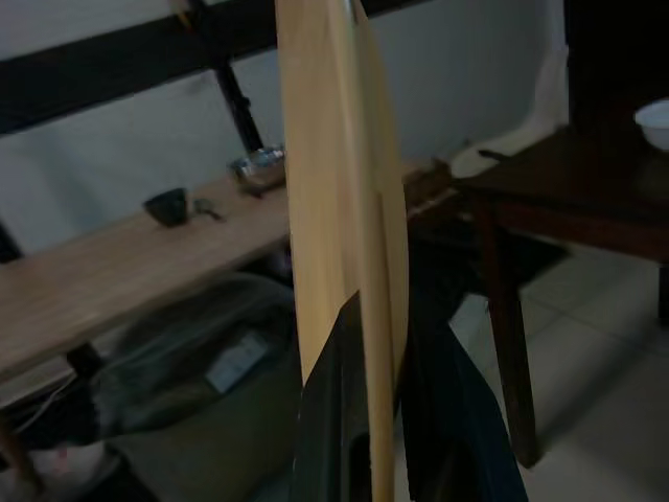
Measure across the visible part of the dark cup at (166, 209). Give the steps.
Physical size ≈ 7.2 cm
Endpoints: (149, 214), (186, 205)
Size in pixels = √((186 - 149)² + (214 - 205)²) = 38 px
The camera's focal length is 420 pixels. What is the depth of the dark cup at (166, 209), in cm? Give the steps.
Distance from the camera = focal length · physical size / size in pixels = 420 · 7.2 / 38 = 79.6 cm
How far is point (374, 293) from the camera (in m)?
0.065
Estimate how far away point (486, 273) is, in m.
0.694
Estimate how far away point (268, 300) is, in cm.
100.4
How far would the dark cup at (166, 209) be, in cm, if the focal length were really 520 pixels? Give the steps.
Distance from the camera = focal length · physical size / size in pixels = 520 · 7.2 / 38 = 98.5 cm
